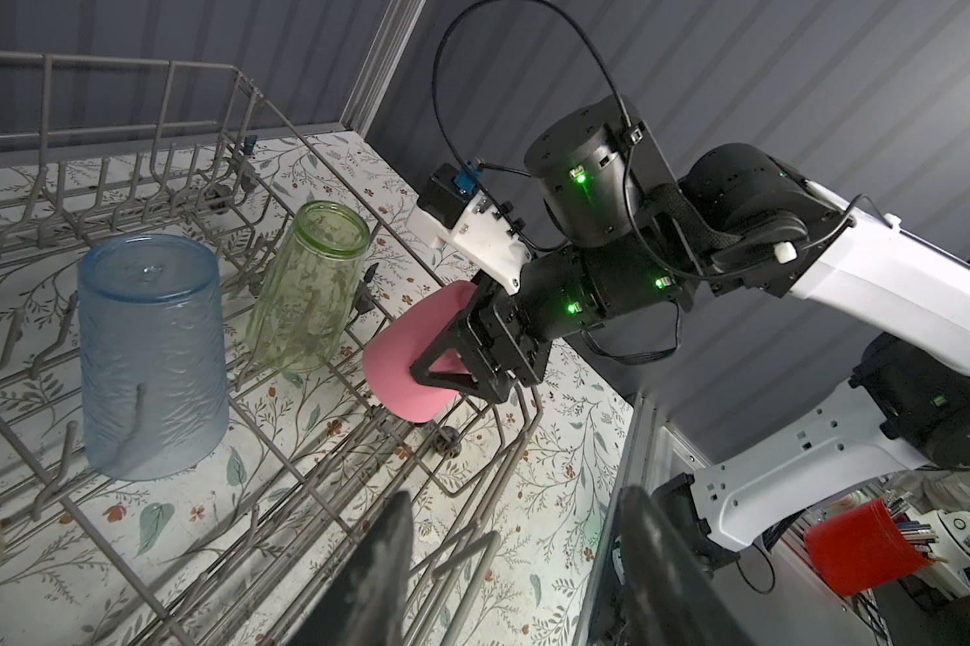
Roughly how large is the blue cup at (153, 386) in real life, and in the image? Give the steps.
Physical size ≈ 15.2 cm
Endpoints: (146, 236), (158, 477)
Size in the image = √((158 - 146)² + (477 - 236)²) = 241 px
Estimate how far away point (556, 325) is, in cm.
30.2
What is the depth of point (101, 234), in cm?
43.1
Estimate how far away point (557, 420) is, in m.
0.639
